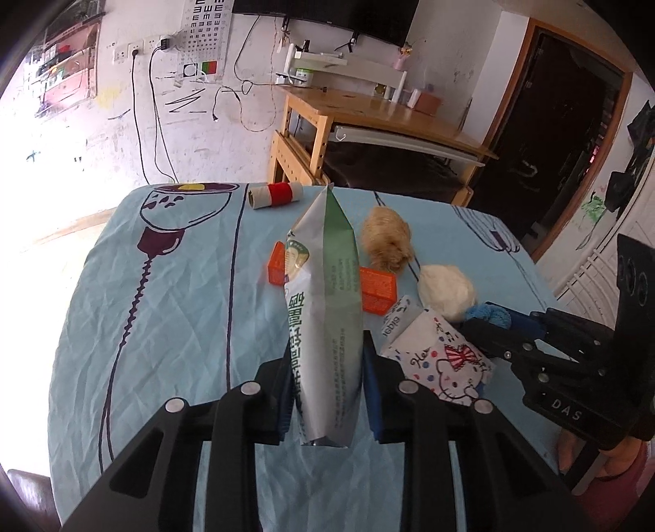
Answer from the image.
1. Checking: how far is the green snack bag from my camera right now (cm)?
10.3 cm
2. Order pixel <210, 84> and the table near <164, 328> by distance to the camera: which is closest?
the table near <164, 328>
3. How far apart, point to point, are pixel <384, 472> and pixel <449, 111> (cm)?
217.9 cm
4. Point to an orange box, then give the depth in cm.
<375, 289>, 17.1 cm
